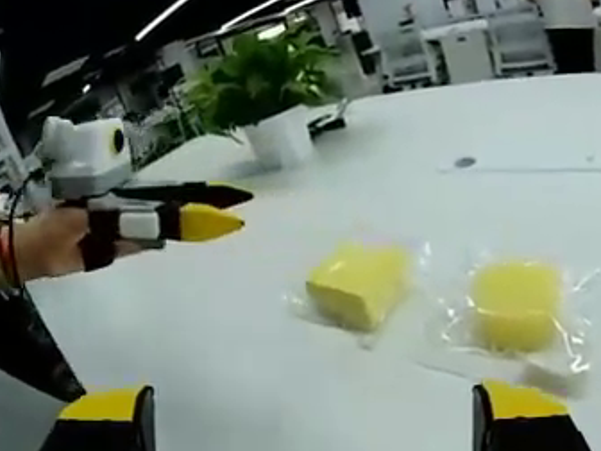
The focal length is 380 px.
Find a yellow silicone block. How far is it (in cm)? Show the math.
Position in the image: (358, 283)
Endpoints: (308, 282), (404, 291)
Apparent size = sqrt((404 - 308)**2 + (291 - 282)**2) = 96 px
Physical size ~ 9.7 cm
Depth = focal length * physical size / apparent size = 380 * 9.7 / 96 = 38.4 cm
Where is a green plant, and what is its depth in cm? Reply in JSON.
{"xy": [267, 77], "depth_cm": 76.2}
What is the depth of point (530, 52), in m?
2.458
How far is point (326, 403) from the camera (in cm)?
29.2
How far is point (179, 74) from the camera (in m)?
5.425
